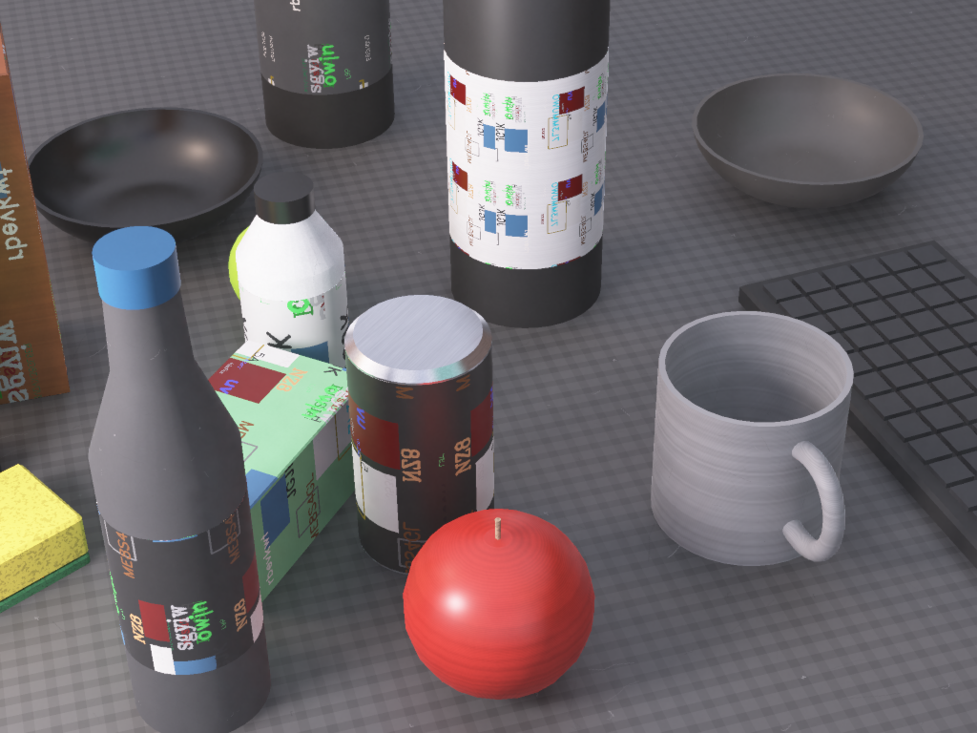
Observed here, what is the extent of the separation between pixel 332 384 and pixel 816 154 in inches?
16.95

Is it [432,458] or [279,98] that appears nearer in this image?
[432,458]

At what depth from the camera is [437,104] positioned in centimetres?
120.8

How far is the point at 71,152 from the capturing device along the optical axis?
43.68 inches

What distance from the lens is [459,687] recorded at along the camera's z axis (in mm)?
745

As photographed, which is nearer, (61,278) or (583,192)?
(583,192)

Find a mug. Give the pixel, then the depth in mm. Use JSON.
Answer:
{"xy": [745, 465], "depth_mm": 798}

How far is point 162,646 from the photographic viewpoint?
0.719 meters

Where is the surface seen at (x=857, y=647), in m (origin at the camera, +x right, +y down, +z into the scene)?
(0.166, 0.127, 0.791)

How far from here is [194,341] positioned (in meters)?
0.987

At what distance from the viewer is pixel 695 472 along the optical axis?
0.814 meters

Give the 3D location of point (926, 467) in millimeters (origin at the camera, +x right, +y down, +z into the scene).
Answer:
(218, 50, 870)

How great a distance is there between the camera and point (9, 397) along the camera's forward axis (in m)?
0.940

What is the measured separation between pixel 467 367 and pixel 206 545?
144mm

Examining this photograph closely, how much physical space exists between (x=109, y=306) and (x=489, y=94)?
32.6cm

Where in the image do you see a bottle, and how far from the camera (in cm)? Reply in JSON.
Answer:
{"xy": [293, 273], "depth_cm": 87.9}

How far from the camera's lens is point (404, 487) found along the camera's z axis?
31.26 inches

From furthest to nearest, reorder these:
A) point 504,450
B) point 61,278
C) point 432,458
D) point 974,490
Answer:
point 61,278 → point 504,450 → point 974,490 → point 432,458

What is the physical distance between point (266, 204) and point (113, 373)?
227mm
